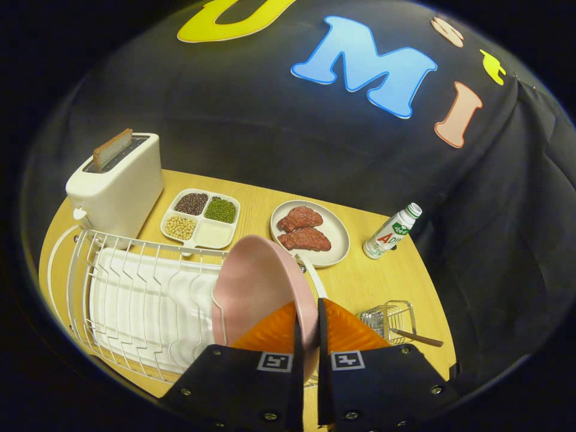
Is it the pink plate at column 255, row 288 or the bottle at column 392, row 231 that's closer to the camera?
pink plate
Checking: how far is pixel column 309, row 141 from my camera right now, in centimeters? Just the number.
47.8
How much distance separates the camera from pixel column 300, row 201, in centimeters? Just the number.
50.9
